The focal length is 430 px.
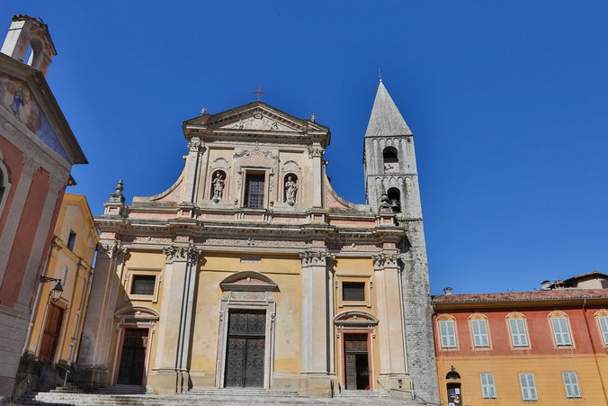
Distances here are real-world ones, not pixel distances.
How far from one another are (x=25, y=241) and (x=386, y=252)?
46.9 ft

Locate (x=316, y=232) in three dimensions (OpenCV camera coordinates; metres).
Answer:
(0.54, 1.37, 19.54)

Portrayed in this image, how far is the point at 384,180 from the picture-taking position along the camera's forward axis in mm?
23916

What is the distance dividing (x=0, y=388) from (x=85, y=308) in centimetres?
1140

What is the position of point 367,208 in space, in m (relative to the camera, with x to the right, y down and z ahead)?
(3.16, 0.29, 21.55)

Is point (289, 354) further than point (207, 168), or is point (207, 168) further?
point (207, 168)

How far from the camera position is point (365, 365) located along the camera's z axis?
18077 millimetres

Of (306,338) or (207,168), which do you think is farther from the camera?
(207,168)

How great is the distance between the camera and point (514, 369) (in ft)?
67.9

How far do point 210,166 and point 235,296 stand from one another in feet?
22.4

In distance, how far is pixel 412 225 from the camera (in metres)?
22.0

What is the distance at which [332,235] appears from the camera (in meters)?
19.9

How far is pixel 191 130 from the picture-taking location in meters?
21.8

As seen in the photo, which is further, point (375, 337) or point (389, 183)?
point (389, 183)

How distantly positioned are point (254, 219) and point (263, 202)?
1.35 m

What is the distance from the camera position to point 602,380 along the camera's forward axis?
2008 centimetres

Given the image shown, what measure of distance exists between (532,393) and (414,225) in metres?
9.59

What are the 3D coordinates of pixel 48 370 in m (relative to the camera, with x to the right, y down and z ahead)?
(-9.51, 6.21, 15.32)

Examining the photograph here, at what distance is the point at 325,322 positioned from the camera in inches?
706

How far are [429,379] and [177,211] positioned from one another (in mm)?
13650

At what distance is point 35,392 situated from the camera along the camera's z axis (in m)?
14.0
